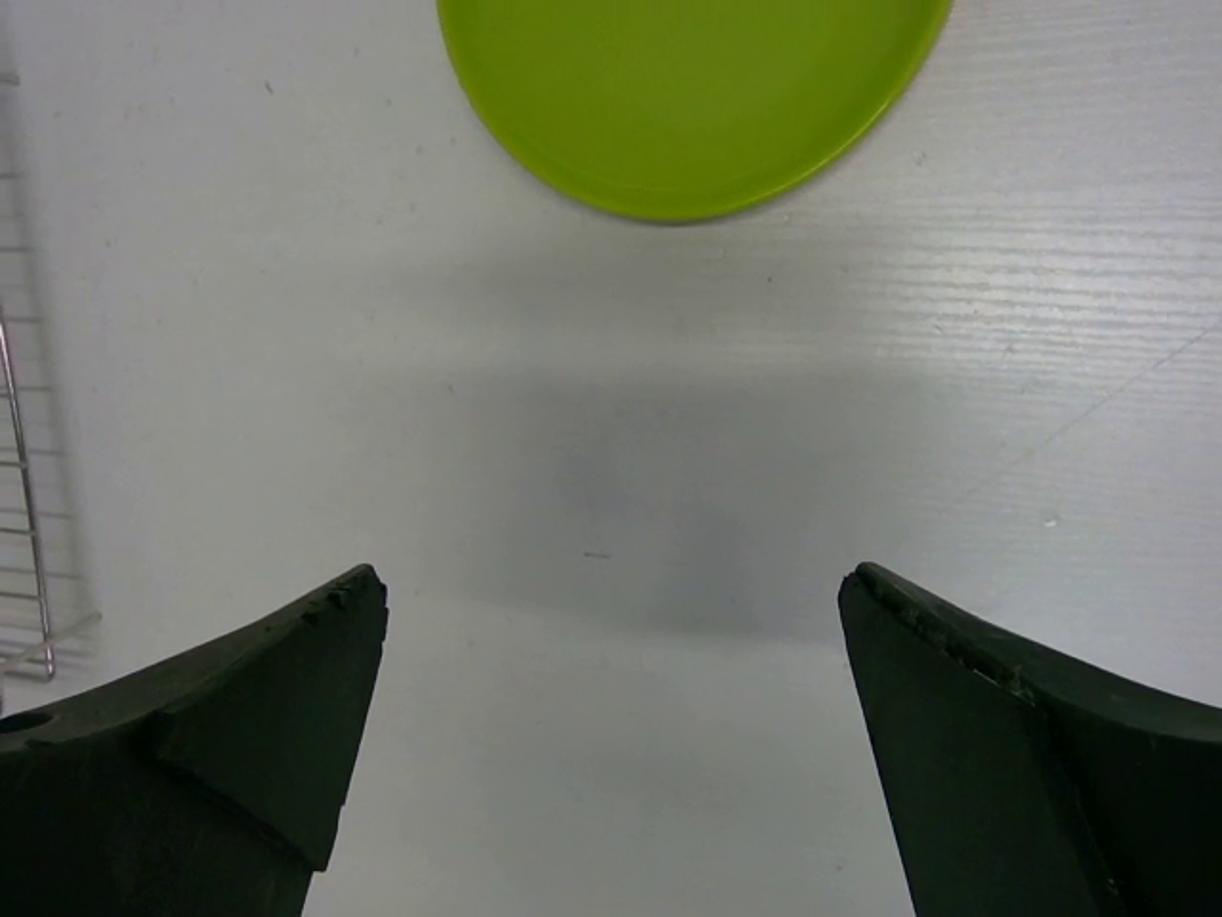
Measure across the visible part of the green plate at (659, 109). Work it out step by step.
Real span ≈ 12.3 cm
Opposite edges: (476, 109), (884, 109)
Span in the image = 884 - 476 = 408 px
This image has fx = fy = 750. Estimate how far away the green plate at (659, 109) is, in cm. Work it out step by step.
Depth = focal length · real span / span in the image = 750 · 12.3 / 408 = 22.6 cm
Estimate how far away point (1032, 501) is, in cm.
23.1
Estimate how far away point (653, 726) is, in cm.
28.1
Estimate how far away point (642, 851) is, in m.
0.294
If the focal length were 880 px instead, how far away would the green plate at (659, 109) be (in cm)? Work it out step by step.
Depth = focal length · real span / span in the image = 880 · 12.3 / 408 = 26.5 cm
